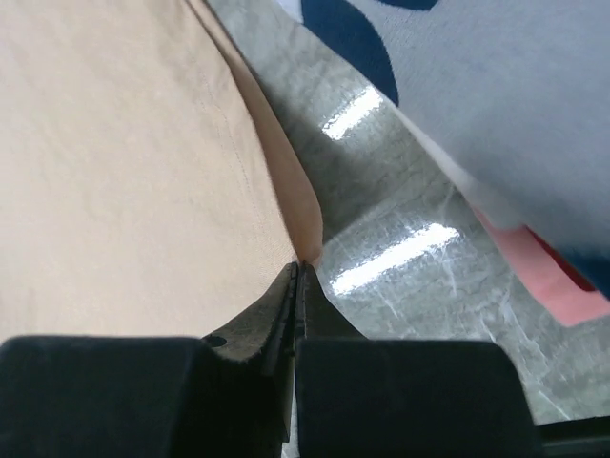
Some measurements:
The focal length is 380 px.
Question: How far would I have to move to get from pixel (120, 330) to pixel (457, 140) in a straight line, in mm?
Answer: 373mm

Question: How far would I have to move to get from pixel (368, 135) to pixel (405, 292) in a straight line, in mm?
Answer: 80mm

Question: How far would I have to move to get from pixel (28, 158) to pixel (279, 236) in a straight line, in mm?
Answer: 259mm

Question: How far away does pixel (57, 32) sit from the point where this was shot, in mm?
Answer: 243mm

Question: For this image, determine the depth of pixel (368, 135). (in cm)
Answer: 17.0cm

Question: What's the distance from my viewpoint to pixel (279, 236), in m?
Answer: 0.215m

